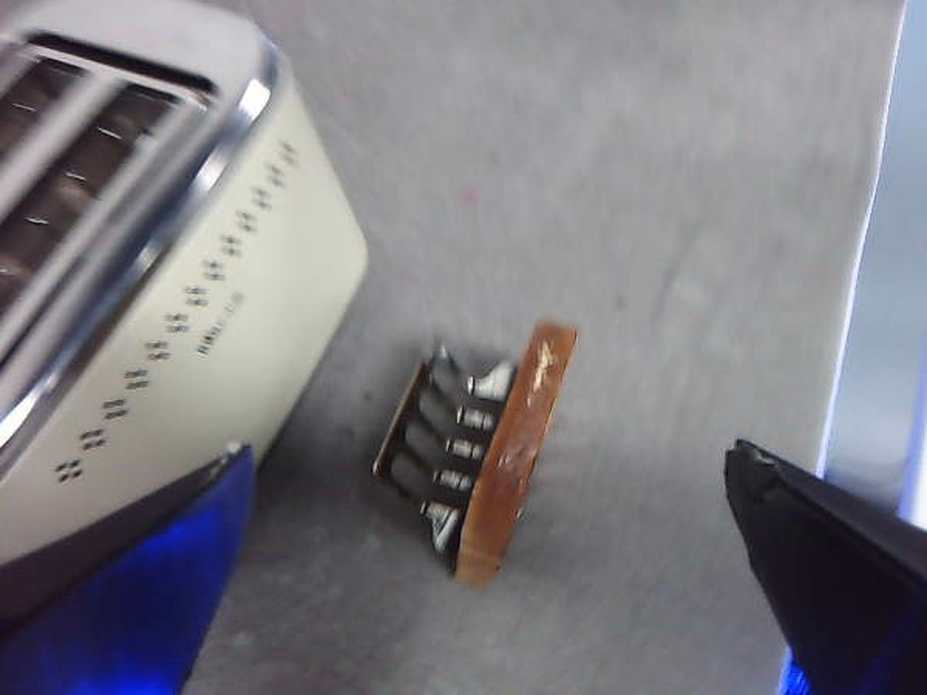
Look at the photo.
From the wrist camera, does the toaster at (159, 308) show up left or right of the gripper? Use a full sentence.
To grasp the toaster at (159, 308), the jaws have to slide left.
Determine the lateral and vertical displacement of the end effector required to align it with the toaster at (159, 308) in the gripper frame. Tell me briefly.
Go 13.3 centimetres left and 2.1 centimetres down.
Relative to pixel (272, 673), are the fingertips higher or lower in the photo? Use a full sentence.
In the photo, the fingertips appear higher than pixel (272, 673).
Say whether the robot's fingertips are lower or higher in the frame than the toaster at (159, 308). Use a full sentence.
The robot's fingertips are lower in the frame.
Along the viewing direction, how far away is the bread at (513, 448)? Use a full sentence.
Along the camera's viewing axis, the bread at (513, 448) is 26.8 centimetres out.
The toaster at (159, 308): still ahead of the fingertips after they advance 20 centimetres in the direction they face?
No.
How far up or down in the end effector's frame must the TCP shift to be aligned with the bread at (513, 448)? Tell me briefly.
It's 6.7 centimetres down.
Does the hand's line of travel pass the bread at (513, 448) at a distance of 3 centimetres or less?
No.
